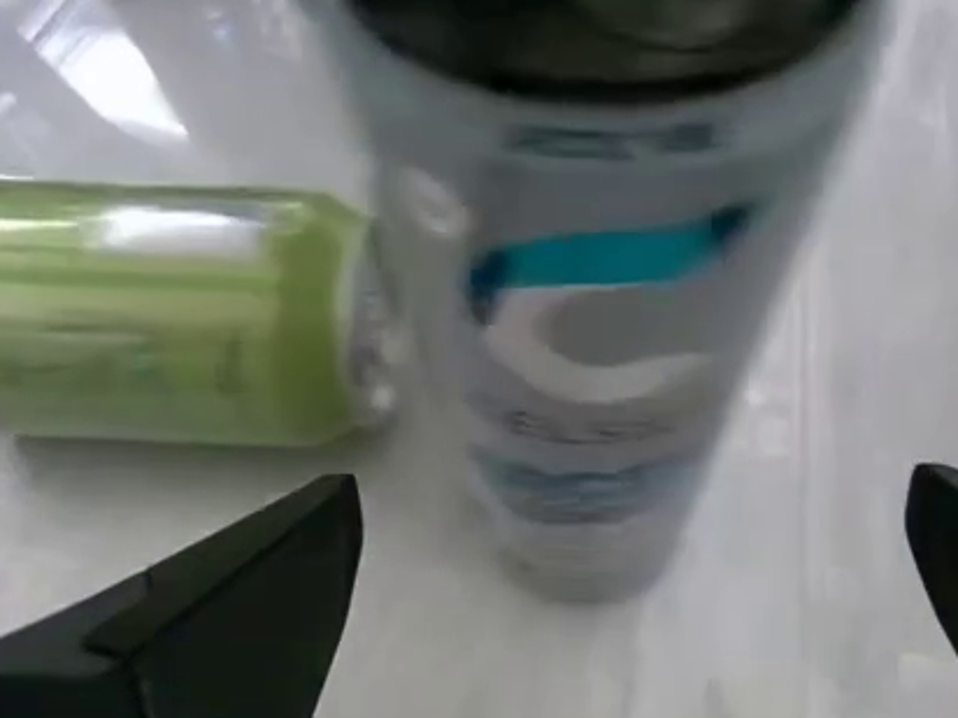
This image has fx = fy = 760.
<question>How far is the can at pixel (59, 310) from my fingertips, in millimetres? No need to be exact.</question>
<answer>139 millimeters</answer>
